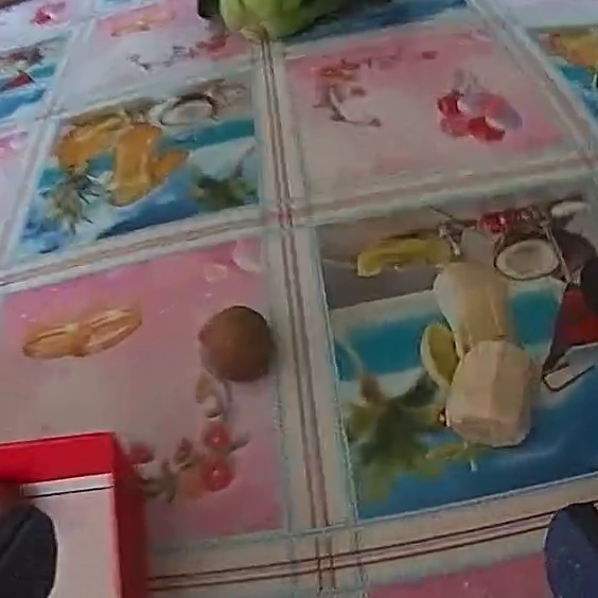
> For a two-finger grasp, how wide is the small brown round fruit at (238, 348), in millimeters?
25 mm
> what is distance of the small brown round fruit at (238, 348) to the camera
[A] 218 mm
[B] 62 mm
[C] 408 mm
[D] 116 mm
A
